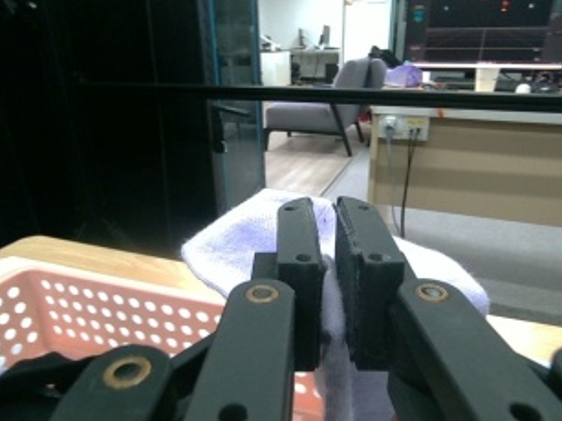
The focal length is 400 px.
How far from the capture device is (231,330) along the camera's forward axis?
63 millimetres

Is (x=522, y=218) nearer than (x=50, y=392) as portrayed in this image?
No

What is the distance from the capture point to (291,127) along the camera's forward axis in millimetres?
3436

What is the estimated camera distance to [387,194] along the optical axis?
4.876ft

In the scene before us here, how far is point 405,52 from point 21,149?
358.3 cm

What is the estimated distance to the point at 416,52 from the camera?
3.76 meters

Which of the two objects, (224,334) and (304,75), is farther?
(304,75)

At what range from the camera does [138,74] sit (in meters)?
1.34

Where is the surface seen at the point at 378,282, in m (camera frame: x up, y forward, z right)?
(-0.014, 0.077, 0.019)

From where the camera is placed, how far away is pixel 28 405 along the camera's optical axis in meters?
0.25

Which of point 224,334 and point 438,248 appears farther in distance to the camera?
point 438,248

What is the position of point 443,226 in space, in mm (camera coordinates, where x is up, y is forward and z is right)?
(-82, 2092, 868)

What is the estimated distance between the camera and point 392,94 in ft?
3.37

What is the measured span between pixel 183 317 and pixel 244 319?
0.25 metres

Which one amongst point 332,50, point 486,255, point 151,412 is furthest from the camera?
point 332,50

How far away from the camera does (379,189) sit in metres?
1.49

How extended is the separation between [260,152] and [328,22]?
2.77m

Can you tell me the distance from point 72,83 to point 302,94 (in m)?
0.80

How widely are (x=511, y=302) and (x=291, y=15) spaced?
3880mm

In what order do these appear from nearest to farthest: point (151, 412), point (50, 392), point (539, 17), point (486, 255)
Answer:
point (151, 412) → point (50, 392) → point (486, 255) → point (539, 17)

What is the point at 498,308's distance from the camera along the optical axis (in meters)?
1.45

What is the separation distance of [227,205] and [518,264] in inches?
51.23

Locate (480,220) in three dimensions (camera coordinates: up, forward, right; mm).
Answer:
(-54, 2131, 1087)
